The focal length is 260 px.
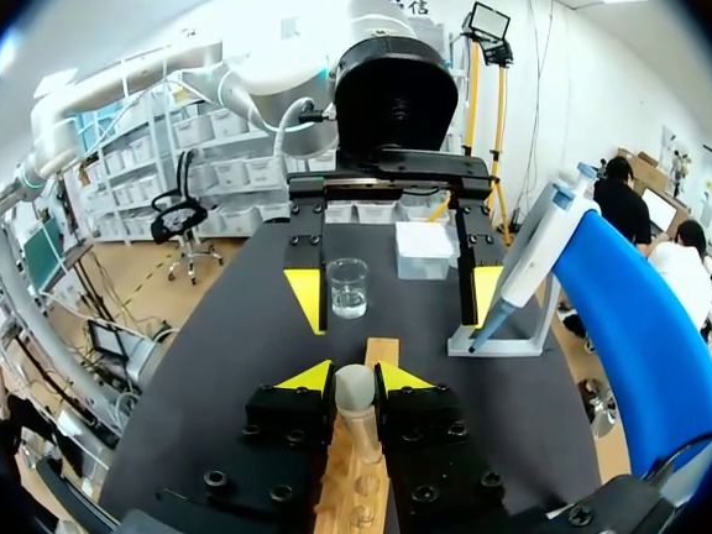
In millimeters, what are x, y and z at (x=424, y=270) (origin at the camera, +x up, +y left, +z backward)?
(-6, -133, -494)

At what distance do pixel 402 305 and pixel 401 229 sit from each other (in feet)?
0.576

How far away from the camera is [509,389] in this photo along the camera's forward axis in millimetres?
292

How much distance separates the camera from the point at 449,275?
0.517 m

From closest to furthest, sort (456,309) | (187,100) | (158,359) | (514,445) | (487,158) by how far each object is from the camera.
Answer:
1. (514,445)
2. (456,309)
3. (158,359)
4. (187,100)
5. (487,158)

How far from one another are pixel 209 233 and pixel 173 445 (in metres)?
2.314

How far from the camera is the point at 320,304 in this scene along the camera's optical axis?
138 millimetres

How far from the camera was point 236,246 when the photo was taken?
2.157 meters

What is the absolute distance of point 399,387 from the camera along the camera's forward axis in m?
0.092

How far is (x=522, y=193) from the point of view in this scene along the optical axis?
2.087m

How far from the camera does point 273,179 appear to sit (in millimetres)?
1779

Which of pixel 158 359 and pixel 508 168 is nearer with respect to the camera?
pixel 158 359

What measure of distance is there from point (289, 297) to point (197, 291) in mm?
1591

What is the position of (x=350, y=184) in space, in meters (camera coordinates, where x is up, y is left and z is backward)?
(0.053, 0.004, -0.162)

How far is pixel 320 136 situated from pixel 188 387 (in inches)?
16.36

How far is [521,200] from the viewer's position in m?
2.127

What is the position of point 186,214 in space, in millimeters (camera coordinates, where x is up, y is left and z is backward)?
(387, 1243, -1593)

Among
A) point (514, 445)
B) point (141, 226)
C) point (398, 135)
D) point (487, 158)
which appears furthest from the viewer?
point (141, 226)

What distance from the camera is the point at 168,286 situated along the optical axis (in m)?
1.727

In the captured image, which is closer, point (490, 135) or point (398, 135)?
point (398, 135)

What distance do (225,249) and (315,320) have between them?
2313mm

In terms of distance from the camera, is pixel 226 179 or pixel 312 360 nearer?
pixel 312 360

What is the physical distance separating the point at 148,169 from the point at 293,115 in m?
2.983
